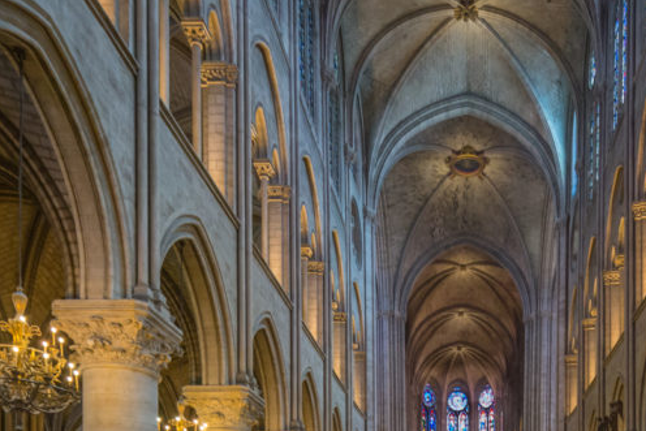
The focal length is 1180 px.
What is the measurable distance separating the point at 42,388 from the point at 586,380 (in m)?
30.8

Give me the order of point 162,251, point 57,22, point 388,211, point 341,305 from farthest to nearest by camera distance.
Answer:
point 388,211 > point 341,305 > point 162,251 > point 57,22

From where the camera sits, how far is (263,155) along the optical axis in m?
26.8

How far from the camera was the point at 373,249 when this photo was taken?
166 feet

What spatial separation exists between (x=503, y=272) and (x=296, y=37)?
122ft

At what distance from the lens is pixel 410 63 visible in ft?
148

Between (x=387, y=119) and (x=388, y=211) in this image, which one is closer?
(x=387, y=119)

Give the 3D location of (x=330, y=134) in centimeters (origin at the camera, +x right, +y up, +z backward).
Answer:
(25, 264, -3911)

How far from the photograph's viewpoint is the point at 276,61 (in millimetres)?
27475

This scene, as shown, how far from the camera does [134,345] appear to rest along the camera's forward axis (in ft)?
49.9

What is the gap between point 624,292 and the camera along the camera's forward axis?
2988 centimetres

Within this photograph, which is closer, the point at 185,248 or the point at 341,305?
the point at 185,248

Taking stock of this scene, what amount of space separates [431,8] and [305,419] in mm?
16272

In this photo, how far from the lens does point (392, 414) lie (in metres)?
58.0

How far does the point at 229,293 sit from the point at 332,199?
17.7 meters

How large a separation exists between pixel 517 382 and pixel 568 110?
3115 centimetres

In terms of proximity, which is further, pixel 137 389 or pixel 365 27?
pixel 365 27

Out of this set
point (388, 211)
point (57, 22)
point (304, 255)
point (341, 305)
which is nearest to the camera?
point (57, 22)

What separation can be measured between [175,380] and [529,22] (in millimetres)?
17976

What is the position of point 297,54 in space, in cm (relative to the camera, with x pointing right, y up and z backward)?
(-63, 418, -3109)

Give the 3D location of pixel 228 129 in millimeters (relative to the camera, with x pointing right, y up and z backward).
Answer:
(-1725, 1582, -22262)

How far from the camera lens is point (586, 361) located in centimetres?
4104

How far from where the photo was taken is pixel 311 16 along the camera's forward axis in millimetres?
35090
